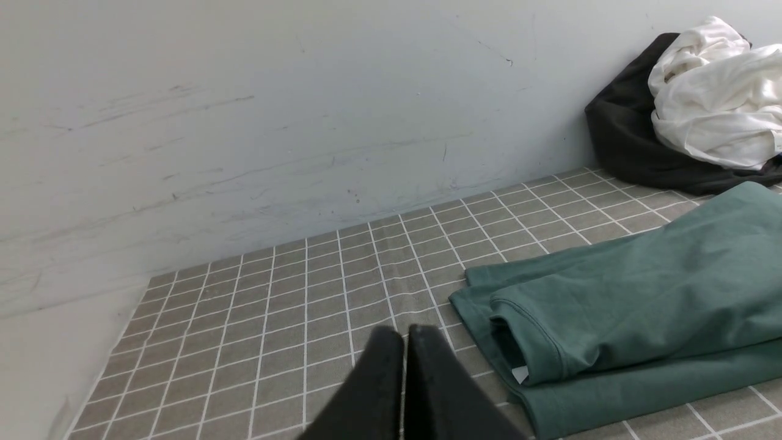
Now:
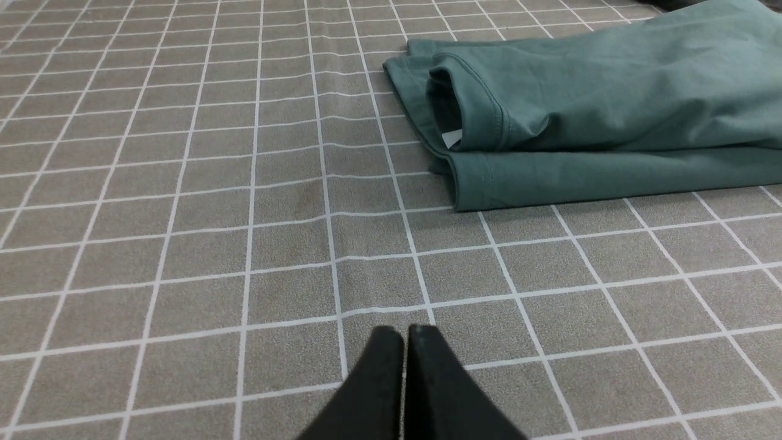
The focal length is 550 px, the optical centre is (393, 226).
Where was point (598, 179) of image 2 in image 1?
[657, 393]
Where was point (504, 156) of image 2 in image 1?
[569, 386]
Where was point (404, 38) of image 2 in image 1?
[461, 266]
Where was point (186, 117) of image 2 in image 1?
[298, 380]
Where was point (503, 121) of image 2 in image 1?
[561, 358]
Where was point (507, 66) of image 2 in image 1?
[554, 298]
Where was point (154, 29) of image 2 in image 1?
[260, 296]
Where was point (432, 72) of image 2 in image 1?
[491, 318]
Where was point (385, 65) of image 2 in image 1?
[450, 298]
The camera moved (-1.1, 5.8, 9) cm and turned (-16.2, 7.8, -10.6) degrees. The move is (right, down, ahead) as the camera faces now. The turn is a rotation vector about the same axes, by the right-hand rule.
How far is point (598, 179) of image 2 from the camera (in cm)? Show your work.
Match in image 1: (657, 393)
Lens distortion: small
Without the rotation = (657, 393) rotated by (16.2, -7.8, 10.6) degrees = (542, 263)
Parallax in y = 263 - 179 = 84 px
Pixels from centre = 263 - 226 = 37 px
Depth = (focal length · move down - pixels from centre · move ahead) / parallax = (550 · 5.8 - 37 · 9) / 84 = (3190 - 333) / 84 = 2857 / 84 = 34.0 cm
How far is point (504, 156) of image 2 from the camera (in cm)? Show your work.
Match in image 1: (569, 386)
Lens distortion: small
Without the rotation = (569, 386) rotated by (16.2, -7.8, 10.6) degrees = (468, 245)
Parallax in y = 245 - 156 = 89 px
Pixels from centre = 245 - 226 = 19 px
Depth = (focal length · move down - pixels from centre · move ahead) / parallax = (550 · 5.8 - 19 · 9) / 89 = (3190 - 171) / 89 = 3019 / 89 = 33.9 cm
